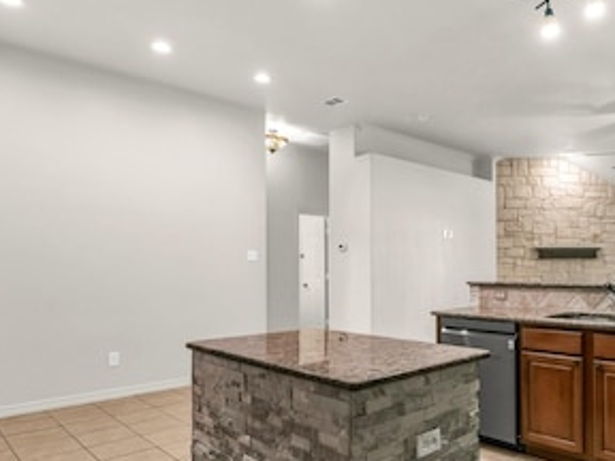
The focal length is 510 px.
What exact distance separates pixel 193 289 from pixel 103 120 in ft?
5.40

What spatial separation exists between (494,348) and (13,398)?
3.67 m

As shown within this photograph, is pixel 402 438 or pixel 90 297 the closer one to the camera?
pixel 402 438

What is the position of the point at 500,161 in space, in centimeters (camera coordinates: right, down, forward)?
(296, -104, 730)

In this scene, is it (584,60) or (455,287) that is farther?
(455,287)

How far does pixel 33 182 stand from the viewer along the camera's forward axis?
4.60 metres

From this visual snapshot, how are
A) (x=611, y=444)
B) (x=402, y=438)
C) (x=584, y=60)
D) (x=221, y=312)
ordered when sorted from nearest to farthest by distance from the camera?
(x=402, y=438)
(x=611, y=444)
(x=584, y=60)
(x=221, y=312)

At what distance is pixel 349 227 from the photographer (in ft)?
19.2

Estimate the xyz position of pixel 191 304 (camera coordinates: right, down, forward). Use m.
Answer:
(-1.03, 0.74, 5.22)

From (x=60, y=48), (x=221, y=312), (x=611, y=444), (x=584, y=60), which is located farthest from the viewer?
(x=221, y=312)

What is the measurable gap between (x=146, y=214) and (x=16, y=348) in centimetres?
145

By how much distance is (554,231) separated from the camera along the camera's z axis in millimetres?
7053

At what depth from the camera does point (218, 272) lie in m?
5.39

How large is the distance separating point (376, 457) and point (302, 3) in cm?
292

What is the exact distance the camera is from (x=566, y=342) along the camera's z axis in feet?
8.48

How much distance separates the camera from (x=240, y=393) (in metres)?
1.82

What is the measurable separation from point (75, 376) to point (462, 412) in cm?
386

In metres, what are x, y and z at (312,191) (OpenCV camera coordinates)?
(0.18, -0.54, 7.63)

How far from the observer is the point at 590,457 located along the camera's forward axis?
243 cm

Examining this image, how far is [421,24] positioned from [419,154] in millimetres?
3128

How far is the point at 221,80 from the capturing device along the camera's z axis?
193 inches

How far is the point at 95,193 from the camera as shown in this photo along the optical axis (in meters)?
4.82
